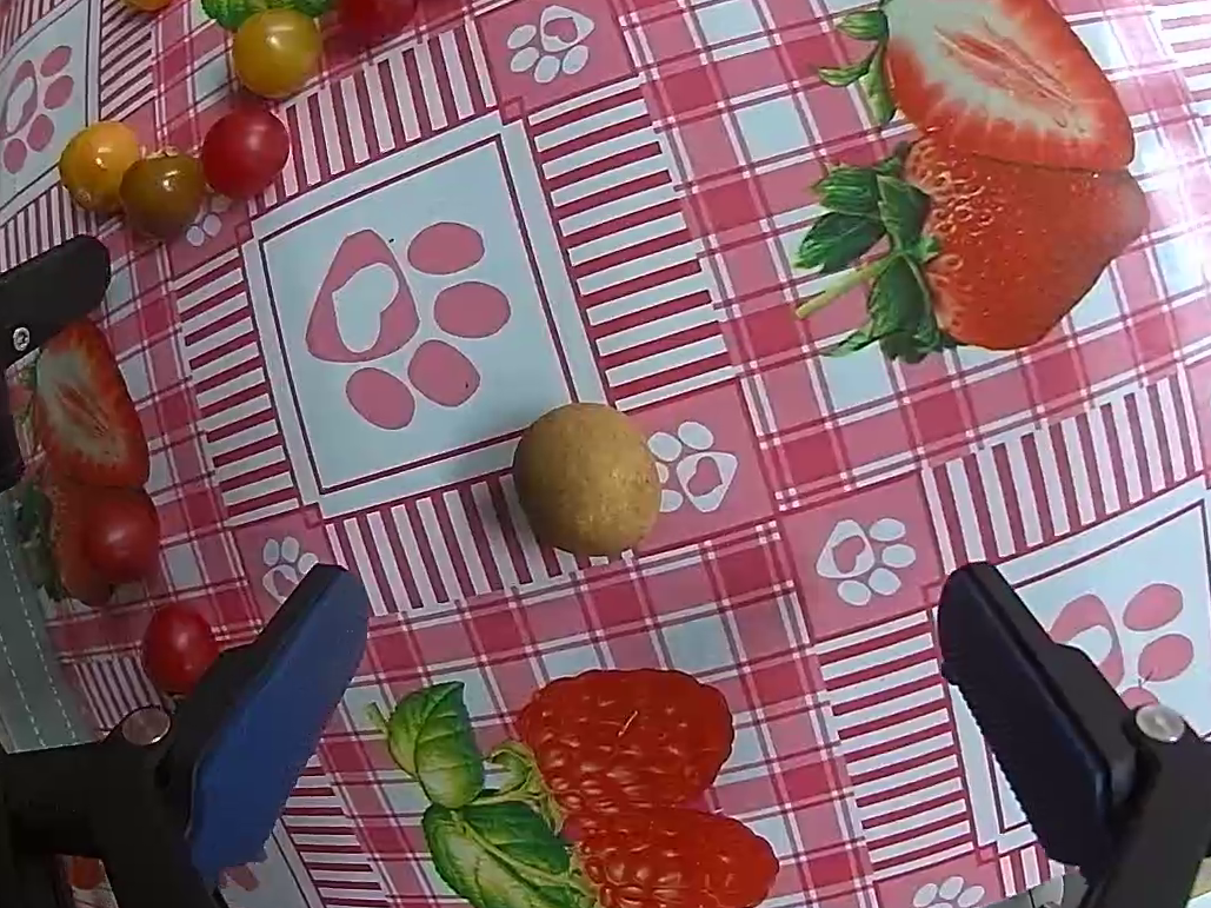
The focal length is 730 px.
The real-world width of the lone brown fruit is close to 0.025m.
